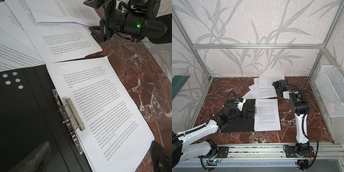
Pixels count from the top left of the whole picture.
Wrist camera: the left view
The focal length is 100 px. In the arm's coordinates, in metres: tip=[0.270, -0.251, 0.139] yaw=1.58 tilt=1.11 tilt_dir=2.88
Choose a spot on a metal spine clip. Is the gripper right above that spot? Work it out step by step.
Metal spine clip: at (75, 114)
Spot straight below the gripper: (66, 153)
Error right in the picture ≈ 0.000 m
Error up in the picture ≈ 0.062 m
Picture right, in the arm's axes = (cos(yaw), sin(yaw)) = (cos(1.58), sin(1.58)) = (-0.009, 1.000)
Picture up, in the arm's axes = (-sin(yaw), cos(yaw)) = (-1.000, -0.009)
Move = error right × picture right + error up × picture up = 0.000 × (-0.009, 1.000) + 0.062 × (-1.000, -0.009) = (-0.062, -0.001) m
Target = tip + move = (0.270, -0.251) + (-0.062, -0.001) = (0.208, -0.252) m
Distance to move = √((-0.062)² + (-0.001)²) = 0.062 m
Lined up (within 0.02 m)? 0.062 ≥ 0.02, so no
